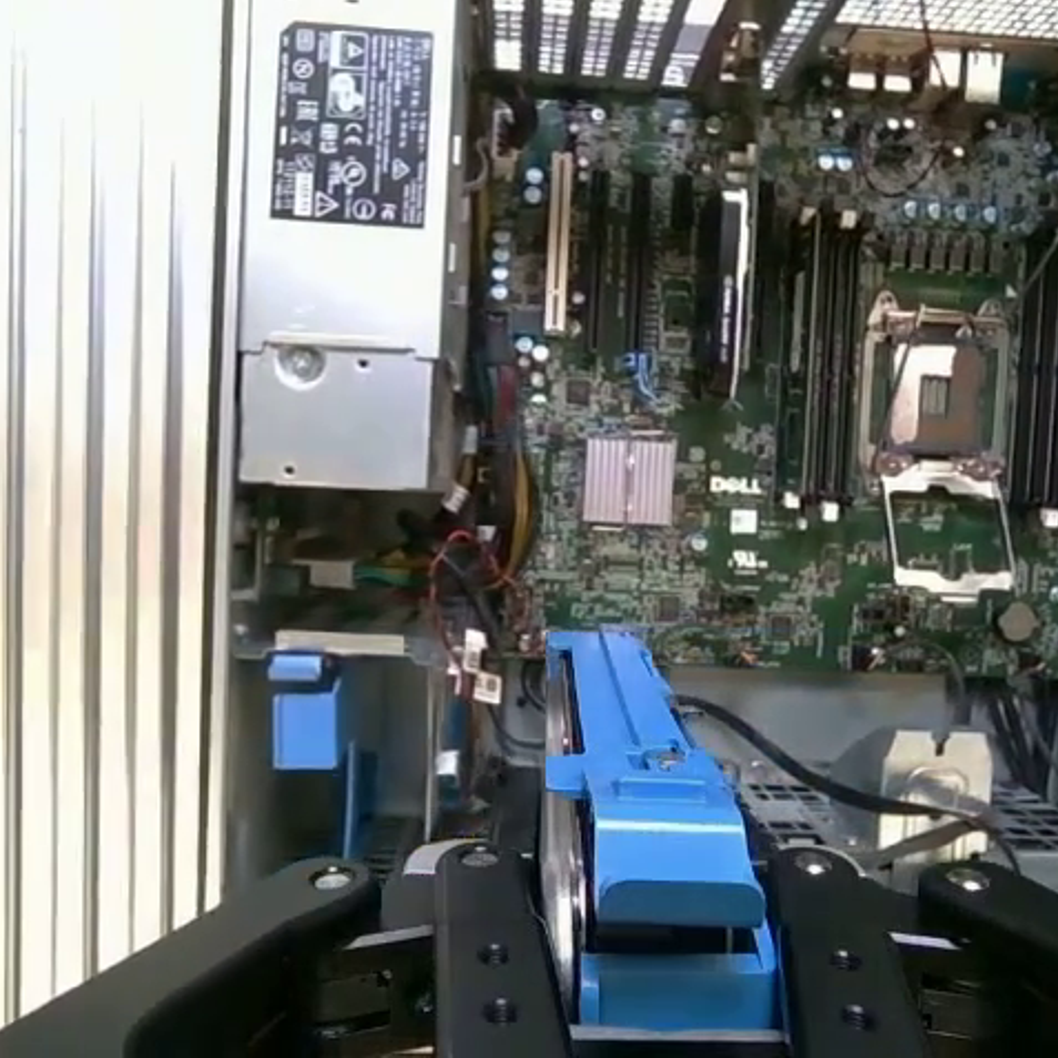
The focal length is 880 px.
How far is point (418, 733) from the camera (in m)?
0.344
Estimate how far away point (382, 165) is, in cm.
29.0
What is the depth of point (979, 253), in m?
0.446
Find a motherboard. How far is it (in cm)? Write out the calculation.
Pixel: (815, 453)
Opposite edges: (781, 663), (806, 98)
Apparent size = √((806 − 781)² + (663 − 98)²) = 566 px
Physical size ≈ 28.9 cm
Depth = focal length × physical size ÷ apparent size = 880 × 28.9 ÷ 566 = 44.9 cm
